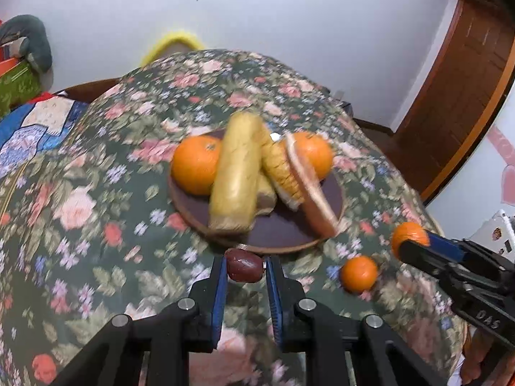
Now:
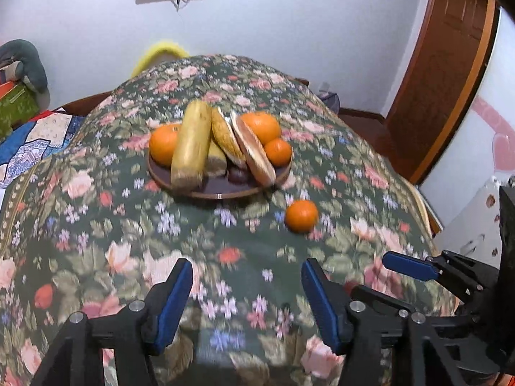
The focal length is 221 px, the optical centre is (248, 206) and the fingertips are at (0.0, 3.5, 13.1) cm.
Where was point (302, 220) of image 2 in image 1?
[362, 281]
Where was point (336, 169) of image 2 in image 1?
[381, 209]
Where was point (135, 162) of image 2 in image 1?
[152, 182]
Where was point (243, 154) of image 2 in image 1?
[302, 195]
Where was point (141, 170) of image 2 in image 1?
[159, 195]
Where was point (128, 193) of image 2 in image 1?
[143, 230]
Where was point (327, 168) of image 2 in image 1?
[372, 207]
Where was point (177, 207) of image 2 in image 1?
[212, 258]
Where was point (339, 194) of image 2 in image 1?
[386, 241]
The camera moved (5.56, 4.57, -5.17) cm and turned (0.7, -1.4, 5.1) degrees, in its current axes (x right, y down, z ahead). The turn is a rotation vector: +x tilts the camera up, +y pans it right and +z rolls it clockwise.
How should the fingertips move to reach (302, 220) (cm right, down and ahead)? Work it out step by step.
Same point in image 1: (362, 281)
Lens distortion: too large to triangulate
Estimated depth: about 21.3 cm
Right of the camera = (x - centre x) * depth / focal length = (302 - 248) * 21.3 / 221 = 5.2 cm
Down from the camera = (y - centre y) * depth / focal length = (220 - 206) * 21.3 / 221 = 1.3 cm
Offset = (right, down, depth) - fingertips = (5.2, 1.3, 21.3) - (0.0, 3.5, 13.1) = (5.2, -2.2, 8.2) cm
Between the fingers? no
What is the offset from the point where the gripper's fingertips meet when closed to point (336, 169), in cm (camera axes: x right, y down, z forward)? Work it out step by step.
Same point in image 1: (381, 209)
Lens distortion: too large to triangulate
Estimated depth: about 31.6 cm
Right of the camera: about 13.5 cm
Down from the camera: about -5.7 cm
Offset = (right, down, depth) - fingertips = (13.5, -5.7, 31.6) - (0.0, 3.5, 13.1) = (13.5, -9.2, 18.5) cm
Between the fingers? no
